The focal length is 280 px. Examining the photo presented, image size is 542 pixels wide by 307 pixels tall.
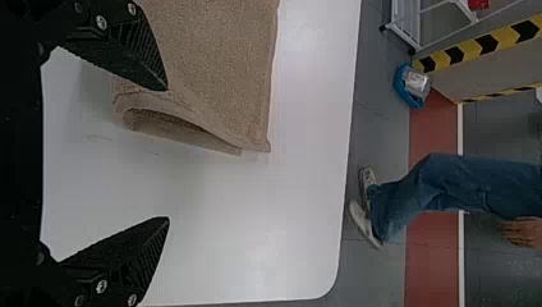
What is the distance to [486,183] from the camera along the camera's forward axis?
110.8cm

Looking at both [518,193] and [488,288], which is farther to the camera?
[488,288]

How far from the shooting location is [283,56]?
0.374 metres

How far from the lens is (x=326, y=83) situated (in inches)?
16.38

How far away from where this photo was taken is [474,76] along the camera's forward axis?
6.948 feet

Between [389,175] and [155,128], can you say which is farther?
[389,175]

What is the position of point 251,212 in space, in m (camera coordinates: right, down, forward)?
(-0.028, 0.070, 0.319)

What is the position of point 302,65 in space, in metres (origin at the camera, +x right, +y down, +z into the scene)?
(0.038, -0.122, 0.392)

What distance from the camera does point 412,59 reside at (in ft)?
7.241

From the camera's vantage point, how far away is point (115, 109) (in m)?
0.232

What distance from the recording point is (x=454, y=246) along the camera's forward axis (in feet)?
7.733

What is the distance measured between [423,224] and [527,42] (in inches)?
53.37

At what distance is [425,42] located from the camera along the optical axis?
6.953 feet

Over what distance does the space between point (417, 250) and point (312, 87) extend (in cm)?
205.4

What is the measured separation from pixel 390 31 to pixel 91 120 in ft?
7.490

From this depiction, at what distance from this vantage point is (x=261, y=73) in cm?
34.8

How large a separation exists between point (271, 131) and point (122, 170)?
0.173 m

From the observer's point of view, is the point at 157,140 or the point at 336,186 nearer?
the point at 157,140

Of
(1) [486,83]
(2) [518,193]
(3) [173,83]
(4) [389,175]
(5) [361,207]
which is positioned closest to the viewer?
(3) [173,83]

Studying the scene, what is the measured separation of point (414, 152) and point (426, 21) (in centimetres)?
103.0

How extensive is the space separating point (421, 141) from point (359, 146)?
2.581ft

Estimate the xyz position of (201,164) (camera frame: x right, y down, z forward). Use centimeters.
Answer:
(-7.8, 1.3, 29.3)

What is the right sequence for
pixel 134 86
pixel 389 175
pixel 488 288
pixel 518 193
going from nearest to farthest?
pixel 134 86 → pixel 518 193 → pixel 389 175 → pixel 488 288
